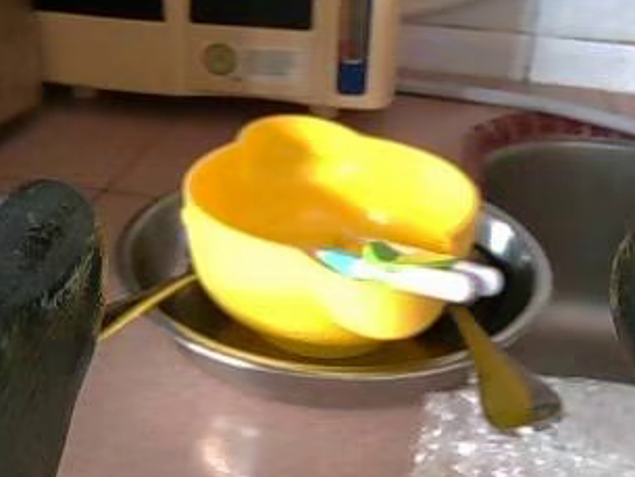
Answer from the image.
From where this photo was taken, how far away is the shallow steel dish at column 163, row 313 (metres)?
approximately 0.292 m
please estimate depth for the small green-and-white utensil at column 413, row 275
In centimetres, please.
approximately 23.4 cm
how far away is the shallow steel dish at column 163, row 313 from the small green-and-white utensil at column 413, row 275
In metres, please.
approximately 0.100 m
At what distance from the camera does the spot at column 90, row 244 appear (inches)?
approximately 3.6 in
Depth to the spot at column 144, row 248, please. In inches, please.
approximately 13.3 in
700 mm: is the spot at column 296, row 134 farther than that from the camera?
no
